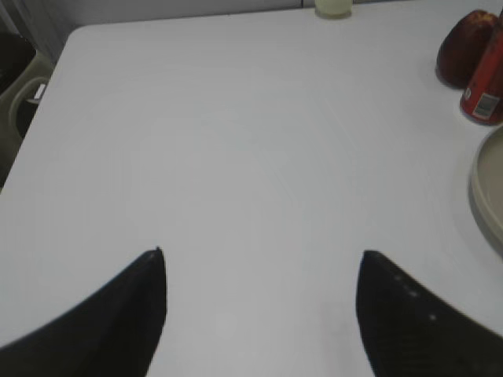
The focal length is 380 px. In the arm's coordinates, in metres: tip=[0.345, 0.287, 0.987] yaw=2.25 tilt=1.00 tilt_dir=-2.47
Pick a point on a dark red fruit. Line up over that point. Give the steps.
Dark red fruit: pixel (465, 47)
Spot straight below the gripper: below the image
Error right in the image ≈ 0.240 m
Error up in the image ≈ 0.342 m
Image right, in the arm's axes = (cos(yaw), sin(yaw)) = (cos(2.25), sin(2.25)) = (-0.628, 0.778)
Image up, in the arm's axes = (-sin(yaw), cos(yaw)) = (-0.778, -0.628)
Move = error right × image right + error up × image up = 0.240 × (-0.628, 0.778) + 0.342 × (-0.778, -0.628) = (-0.417, -0.028) m
Goal = tip + move = (0.345, 0.287) + (-0.417, -0.028) = (-0.072, 0.259) m
Distance to move = √((-0.417)² + (-0.028)²) = 0.418 m
Lined up to begin with (within 0.02 m)? 0.418 ≥ 0.02, so no
